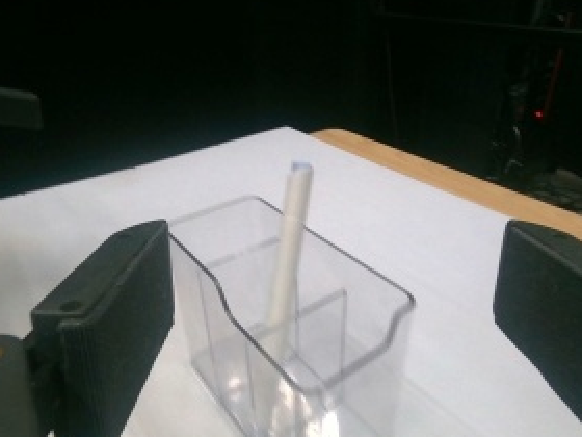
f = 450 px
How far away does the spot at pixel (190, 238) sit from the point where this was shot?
25.7 cm or so.
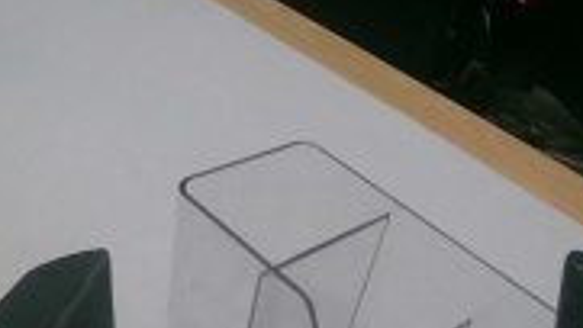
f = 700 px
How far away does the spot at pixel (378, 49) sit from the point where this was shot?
189.0 cm or so.
